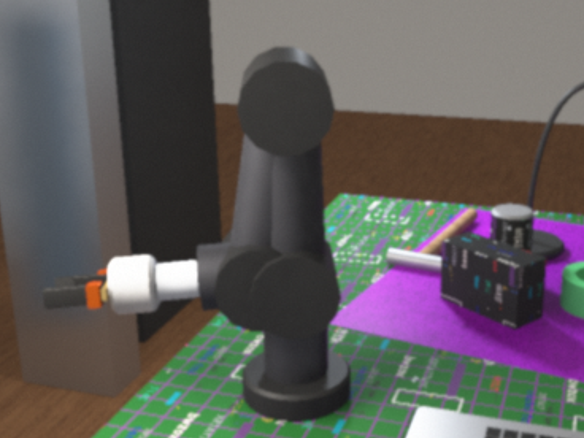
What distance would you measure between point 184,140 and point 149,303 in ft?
6.574

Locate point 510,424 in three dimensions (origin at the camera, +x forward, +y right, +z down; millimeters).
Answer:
(969, 248, 233)

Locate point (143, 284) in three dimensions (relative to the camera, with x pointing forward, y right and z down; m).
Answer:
(0.989, -0.167, 0.075)

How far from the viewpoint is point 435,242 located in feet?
4.863

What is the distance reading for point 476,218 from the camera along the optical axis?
1645 millimetres

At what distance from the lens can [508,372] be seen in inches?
43.46

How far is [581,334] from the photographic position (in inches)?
47.14

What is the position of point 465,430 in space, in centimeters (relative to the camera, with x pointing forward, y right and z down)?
(96.0, 19.5, 23.7)

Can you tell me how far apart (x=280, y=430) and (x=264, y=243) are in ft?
0.712

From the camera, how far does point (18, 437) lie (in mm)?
2344

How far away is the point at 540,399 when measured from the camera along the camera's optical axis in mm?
1040

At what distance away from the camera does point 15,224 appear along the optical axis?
2.438m

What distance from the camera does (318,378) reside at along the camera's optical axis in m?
1.029

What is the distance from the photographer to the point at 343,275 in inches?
55.89
